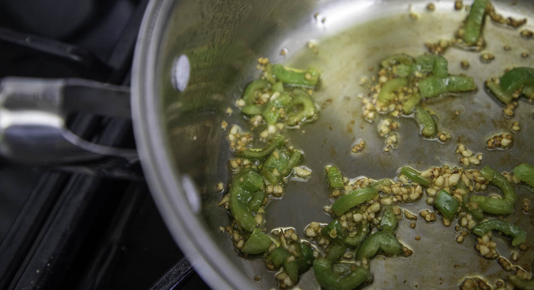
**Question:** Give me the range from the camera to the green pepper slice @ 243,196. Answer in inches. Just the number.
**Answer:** 11.8

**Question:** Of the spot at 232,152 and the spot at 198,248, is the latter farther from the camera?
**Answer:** no

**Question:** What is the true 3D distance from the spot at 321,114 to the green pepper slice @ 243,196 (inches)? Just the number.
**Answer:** 2.5

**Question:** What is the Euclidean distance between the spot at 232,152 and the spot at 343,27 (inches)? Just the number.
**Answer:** 4.1

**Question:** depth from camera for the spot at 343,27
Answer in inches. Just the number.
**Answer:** 14.1

